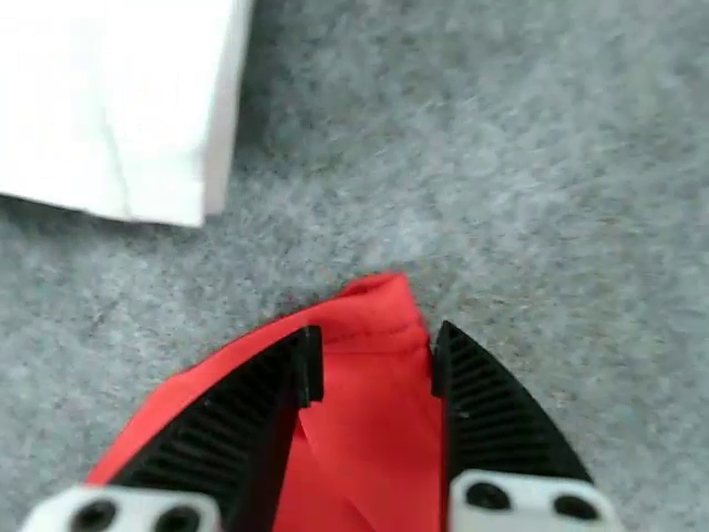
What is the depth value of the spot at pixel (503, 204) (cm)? around 12.9 centimetres
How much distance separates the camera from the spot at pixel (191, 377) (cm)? around 14.0 centimetres
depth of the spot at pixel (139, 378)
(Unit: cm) around 14.4 centimetres
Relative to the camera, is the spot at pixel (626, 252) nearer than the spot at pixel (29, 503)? yep
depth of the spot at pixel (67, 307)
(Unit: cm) around 13.5 centimetres
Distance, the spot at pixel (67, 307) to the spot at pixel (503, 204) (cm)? around 11.7 centimetres
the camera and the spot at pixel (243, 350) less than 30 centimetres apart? yep
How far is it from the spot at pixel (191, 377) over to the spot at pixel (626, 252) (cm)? around 12.3 centimetres
